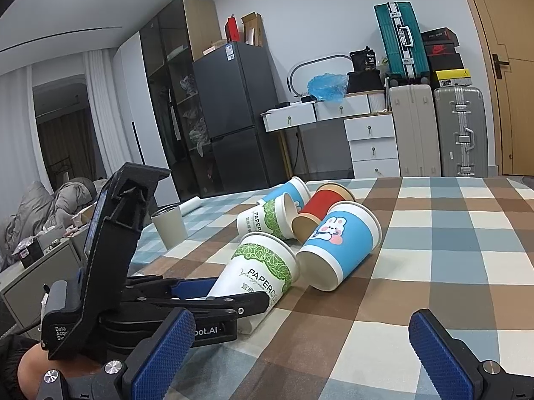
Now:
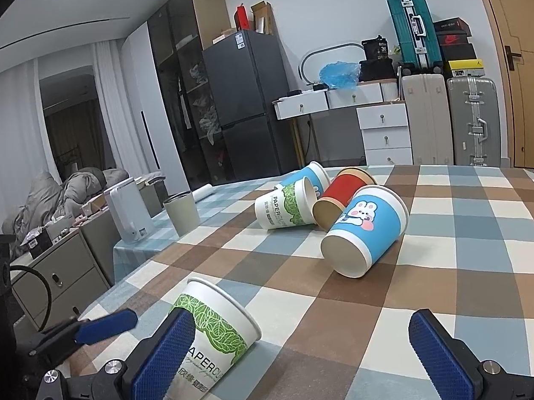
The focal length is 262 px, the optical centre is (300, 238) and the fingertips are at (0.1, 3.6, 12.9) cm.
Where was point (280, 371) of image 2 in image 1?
[254, 381]
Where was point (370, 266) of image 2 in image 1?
[341, 280]
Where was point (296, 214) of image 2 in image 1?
[276, 230]
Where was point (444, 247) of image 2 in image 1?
[419, 259]
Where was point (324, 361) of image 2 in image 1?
[295, 372]
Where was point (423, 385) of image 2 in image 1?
[388, 395]
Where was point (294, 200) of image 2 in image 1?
[273, 216]
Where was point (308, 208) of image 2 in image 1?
[287, 224]
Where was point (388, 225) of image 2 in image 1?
[359, 239]
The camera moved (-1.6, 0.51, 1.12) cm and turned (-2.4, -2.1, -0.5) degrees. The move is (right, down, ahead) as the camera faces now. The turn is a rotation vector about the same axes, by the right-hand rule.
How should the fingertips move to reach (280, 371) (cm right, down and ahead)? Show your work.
Same point in image 1: (254, 381)
Lens distortion: too large to triangulate
Depth by eye ≈ 18.7 cm
Right of the camera ≈ -1.6 cm
Down from the camera ≈ 10.5 cm
Offset = (right, down, depth) − fingertips = (-1.6, 10.5, 18.7) − (0.1, 3.6, 12.9) = (-1.7, 6.9, 5.8) cm
If I closed now, would that point be between the fingertips? no
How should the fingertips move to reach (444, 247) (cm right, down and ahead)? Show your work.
Same point in image 1: (419, 259)
Lens distortion: too large to triangulate
Depth by eye ≈ 28.0 cm
Right of the camera ≈ 17.3 cm
Down from the camera ≈ 1.0 cm
Offset = (right, down, depth) − fingertips = (17.3, 1.0, 28.0) − (0.1, 3.6, 12.9) = (17.2, -2.6, 15.1) cm
If I closed now, would that point be between the fingertips? no
